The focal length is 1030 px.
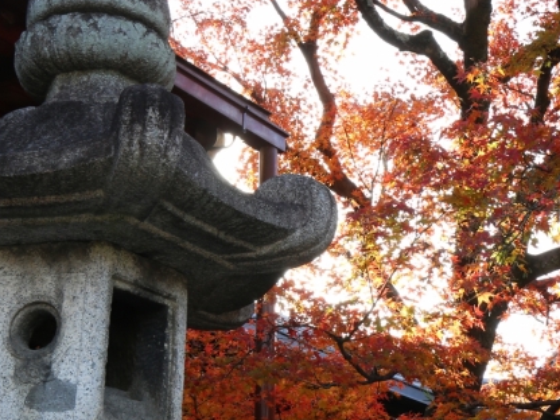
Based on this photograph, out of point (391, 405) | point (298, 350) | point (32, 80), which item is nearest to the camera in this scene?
point (32, 80)

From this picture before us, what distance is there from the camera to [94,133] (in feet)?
11.9

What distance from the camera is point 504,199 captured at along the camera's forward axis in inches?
342

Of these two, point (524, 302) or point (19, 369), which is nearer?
point (19, 369)

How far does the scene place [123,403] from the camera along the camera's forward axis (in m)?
4.03

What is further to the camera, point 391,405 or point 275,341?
point 391,405

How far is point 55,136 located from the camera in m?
3.74

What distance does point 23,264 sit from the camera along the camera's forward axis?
13.2ft

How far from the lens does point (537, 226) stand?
853 cm

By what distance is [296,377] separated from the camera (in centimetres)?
911

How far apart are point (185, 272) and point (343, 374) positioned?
5.35 m

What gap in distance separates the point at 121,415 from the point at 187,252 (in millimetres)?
674

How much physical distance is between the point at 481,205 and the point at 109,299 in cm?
539

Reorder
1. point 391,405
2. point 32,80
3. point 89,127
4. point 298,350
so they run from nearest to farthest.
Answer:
point 89,127 → point 32,80 → point 298,350 → point 391,405

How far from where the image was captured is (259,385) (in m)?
8.77

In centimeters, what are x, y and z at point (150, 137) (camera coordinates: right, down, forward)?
(-45, -25, 355)

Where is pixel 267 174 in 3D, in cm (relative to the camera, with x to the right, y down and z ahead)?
(-11, -30, 856)

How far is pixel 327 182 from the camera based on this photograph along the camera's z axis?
1299 centimetres

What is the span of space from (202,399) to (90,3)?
20.6ft

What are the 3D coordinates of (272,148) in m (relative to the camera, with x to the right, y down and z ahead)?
(-0.06, -0.52, 8.66)

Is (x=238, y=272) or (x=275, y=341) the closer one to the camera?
(x=238, y=272)

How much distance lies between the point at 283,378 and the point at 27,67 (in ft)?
16.9

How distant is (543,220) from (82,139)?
18.4ft
